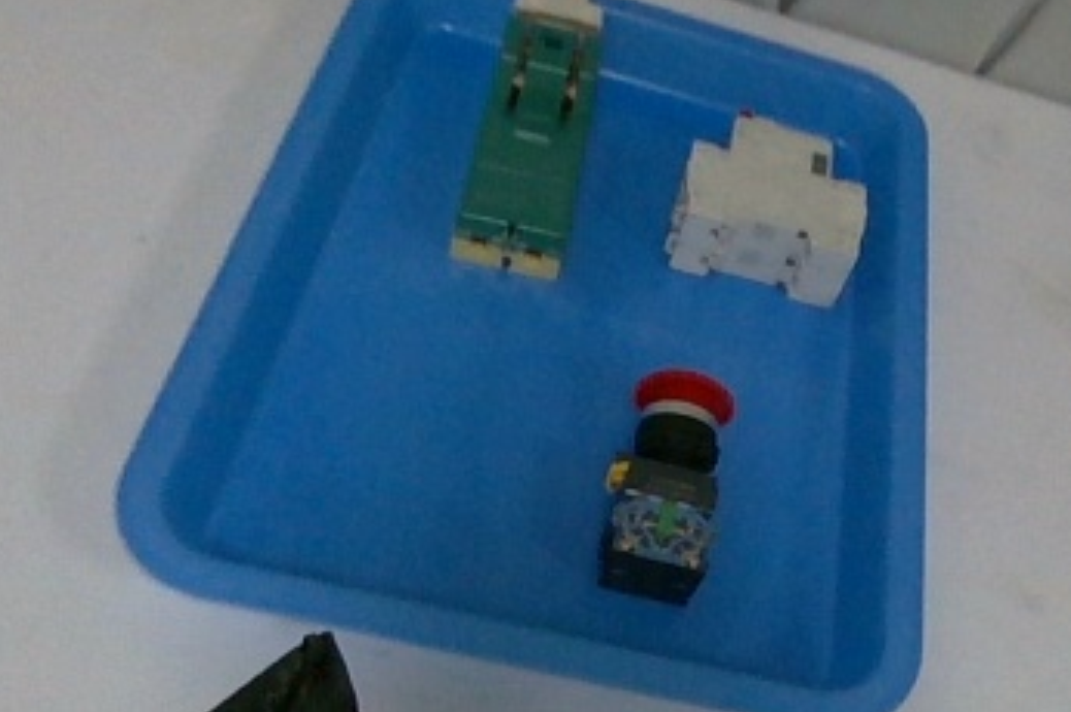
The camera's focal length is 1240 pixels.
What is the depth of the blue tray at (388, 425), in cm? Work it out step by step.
Real span ≈ 25.8 cm
Edges: (229, 251), (925, 403)
Apparent span = √((925 − 229)² + (403 − 251)²) = 712 px
Distance = focal length × real span ÷ apparent span = 1240 × 25.8 ÷ 712 = 44.9 cm
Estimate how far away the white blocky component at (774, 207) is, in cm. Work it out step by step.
Real span ≈ 7.6 cm
Edges: (681, 184), (861, 230)
Apparent span = √((861 − 681)² + (230 − 184)²) = 186 px
Distance = focal length × real span ÷ apparent span = 1240 × 7.6 ÷ 186 = 50.7 cm
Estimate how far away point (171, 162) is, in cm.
48.2
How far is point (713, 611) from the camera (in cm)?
43.4
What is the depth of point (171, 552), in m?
0.361
